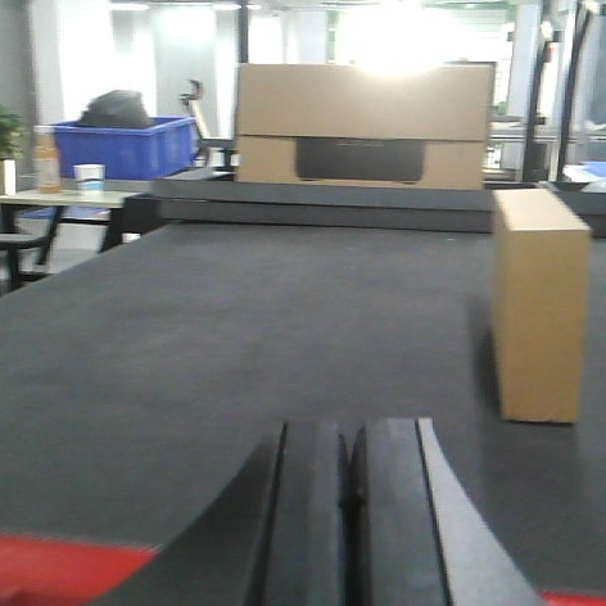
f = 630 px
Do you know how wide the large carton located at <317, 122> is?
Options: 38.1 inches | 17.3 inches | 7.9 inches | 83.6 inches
7.9 inches

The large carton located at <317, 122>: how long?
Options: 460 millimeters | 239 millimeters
460 millimeters

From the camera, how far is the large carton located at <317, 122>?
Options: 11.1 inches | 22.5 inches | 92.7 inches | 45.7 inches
45.7 inches

